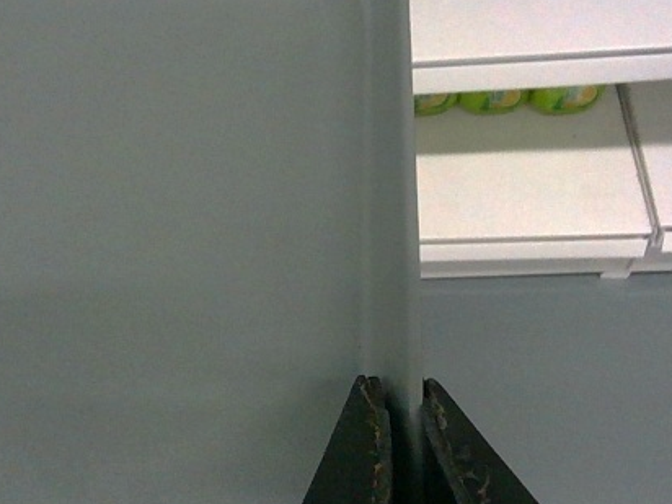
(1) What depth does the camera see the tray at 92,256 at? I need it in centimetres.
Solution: 12.3
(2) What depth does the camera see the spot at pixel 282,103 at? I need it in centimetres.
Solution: 13.4
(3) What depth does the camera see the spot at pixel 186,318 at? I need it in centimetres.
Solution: 11.4
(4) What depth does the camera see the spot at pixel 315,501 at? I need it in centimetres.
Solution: 7.1
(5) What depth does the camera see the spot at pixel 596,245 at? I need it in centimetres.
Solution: 85.0
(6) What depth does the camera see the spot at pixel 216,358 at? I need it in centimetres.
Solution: 11.0
